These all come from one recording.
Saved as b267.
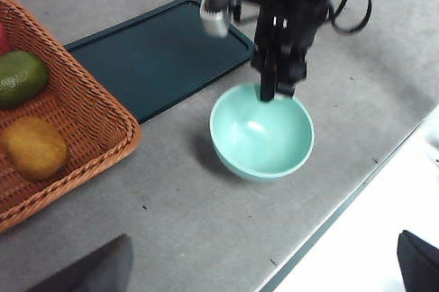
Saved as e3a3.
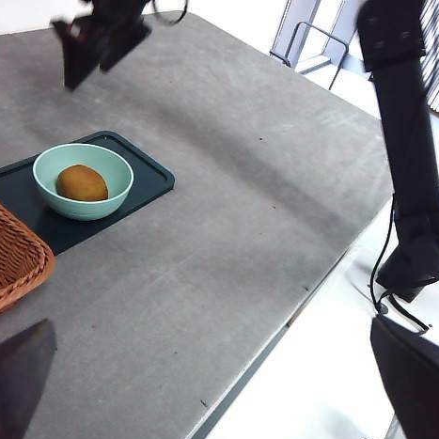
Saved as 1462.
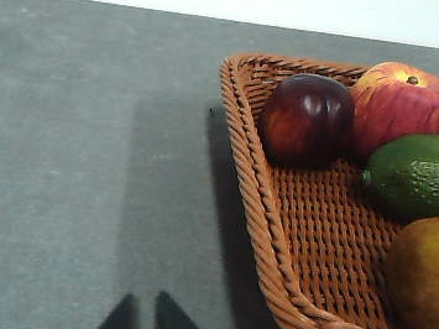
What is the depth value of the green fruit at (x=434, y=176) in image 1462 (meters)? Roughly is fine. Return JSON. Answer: {"answer_m": 0.33}
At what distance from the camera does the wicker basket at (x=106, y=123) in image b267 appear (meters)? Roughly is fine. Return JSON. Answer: {"answer_m": 0.47}
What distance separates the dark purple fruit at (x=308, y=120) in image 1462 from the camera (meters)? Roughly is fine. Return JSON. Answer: {"answer_m": 0.37}
